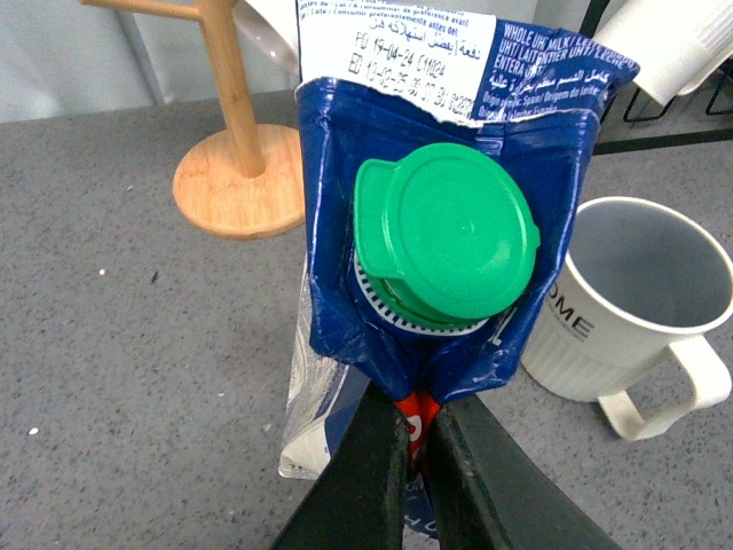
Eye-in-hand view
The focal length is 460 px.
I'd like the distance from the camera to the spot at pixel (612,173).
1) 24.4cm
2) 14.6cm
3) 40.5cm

3

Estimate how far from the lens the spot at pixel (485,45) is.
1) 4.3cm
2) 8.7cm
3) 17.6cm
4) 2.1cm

2

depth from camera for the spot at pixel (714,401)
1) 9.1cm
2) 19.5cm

2

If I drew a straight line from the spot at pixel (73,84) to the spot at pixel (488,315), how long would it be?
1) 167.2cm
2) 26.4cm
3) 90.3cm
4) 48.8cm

4

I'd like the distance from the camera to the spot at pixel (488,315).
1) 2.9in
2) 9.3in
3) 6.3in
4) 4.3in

1

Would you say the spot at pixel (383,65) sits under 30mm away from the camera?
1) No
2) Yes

1

